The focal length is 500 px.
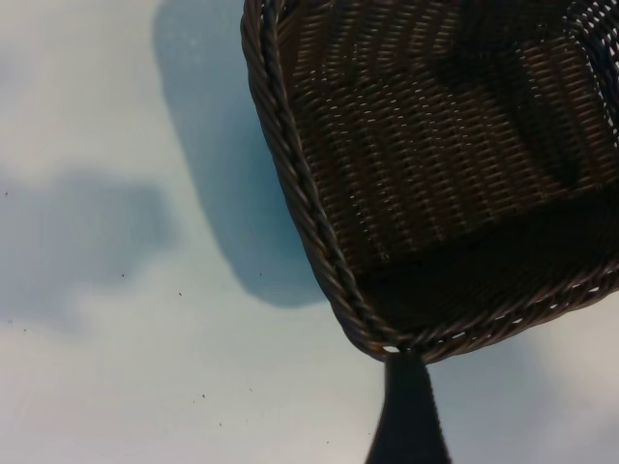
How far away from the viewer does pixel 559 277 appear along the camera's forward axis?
286 mm

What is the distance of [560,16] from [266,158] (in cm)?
28.5

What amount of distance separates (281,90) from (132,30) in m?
0.17

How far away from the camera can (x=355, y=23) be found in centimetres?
33.1

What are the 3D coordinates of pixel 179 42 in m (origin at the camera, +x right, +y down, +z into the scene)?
(-0.100, -0.130, 0.367)

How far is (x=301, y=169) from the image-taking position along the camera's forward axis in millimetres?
254

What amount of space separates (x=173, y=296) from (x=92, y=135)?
12.1cm

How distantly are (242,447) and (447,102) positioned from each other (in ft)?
0.96

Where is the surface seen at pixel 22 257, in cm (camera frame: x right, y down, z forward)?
(-18.0, 2.4, 30.9)

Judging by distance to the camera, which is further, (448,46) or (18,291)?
(448,46)

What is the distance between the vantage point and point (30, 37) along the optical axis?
13.36 inches

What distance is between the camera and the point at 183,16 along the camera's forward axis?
372mm

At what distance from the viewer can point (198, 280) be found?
33.4 cm

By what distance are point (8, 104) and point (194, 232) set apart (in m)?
0.14

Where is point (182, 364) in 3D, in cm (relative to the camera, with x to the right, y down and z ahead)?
(-8.5, 9.3, 32.0)

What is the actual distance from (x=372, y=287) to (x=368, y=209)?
0.06m

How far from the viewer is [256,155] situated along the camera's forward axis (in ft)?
1.20

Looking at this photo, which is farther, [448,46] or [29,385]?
[448,46]

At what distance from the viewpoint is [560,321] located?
1.317ft

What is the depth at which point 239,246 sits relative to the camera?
34.6 centimetres

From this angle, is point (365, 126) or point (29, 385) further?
point (365, 126)
